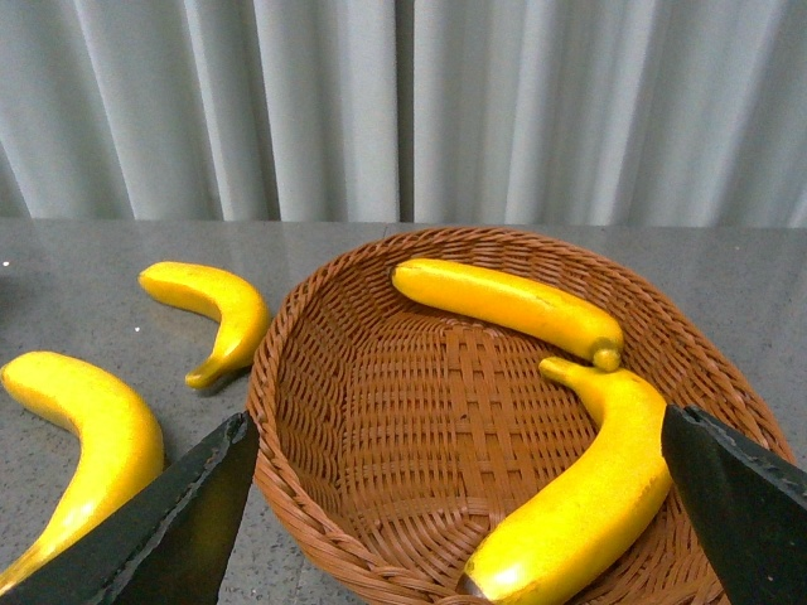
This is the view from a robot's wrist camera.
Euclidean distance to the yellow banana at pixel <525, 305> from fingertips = 27.9 cm.
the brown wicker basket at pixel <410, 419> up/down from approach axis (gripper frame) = 14.6 cm down.
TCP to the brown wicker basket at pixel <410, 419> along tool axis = 16.0 cm.
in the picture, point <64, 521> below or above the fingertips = Below.
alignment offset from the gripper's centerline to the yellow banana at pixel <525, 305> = 7.9 cm right, 11.2 cm down.
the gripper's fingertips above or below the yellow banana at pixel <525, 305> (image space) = Below.
